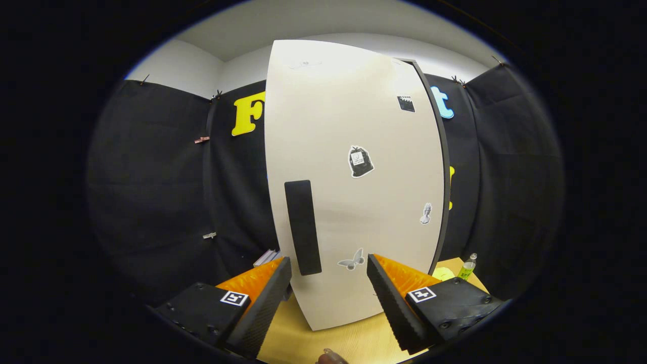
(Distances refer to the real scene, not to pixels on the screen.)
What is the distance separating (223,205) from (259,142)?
0.458m

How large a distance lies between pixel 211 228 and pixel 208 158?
18.78 inches

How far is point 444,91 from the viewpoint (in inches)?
26.28

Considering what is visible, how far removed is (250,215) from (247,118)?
612 millimetres

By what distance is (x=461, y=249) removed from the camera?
0.773 m

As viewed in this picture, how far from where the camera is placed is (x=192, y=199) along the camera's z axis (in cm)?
69.3

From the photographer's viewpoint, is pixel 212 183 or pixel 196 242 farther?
pixel 212 183

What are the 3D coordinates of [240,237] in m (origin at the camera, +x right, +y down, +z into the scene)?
(-0.491, 0.320, 0.811)

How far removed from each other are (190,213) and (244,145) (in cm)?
53.0

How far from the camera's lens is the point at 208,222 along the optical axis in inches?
30.62

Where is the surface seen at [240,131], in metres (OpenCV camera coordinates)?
(-0.481, -0.361, 0.775)

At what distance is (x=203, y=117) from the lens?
75.5 centimetres

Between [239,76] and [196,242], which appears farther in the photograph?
[239,76]

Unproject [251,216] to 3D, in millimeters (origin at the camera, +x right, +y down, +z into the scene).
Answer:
(-393, 164, 790)

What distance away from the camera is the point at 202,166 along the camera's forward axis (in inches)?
30.57

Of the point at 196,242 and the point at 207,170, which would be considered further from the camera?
the point at 207,170

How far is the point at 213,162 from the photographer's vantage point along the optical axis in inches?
31.46

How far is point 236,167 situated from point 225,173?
82 mm

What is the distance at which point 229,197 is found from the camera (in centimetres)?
80.2

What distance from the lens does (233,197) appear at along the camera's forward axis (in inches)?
31.30

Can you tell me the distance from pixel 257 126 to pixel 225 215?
1.944 ft
